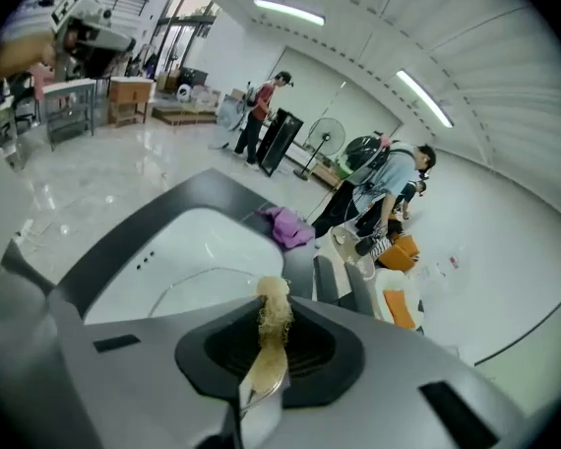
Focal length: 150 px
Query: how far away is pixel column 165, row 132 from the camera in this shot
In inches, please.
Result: About 77.2 in
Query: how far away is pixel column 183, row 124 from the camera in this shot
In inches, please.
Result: About 95.2 in
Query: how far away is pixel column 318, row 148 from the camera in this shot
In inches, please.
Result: About 121.1 in
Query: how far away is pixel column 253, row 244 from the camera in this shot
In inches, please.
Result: About 15.6 in
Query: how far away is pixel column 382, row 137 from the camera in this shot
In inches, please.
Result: About 34.5 in
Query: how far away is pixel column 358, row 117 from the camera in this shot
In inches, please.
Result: About 120.2 in
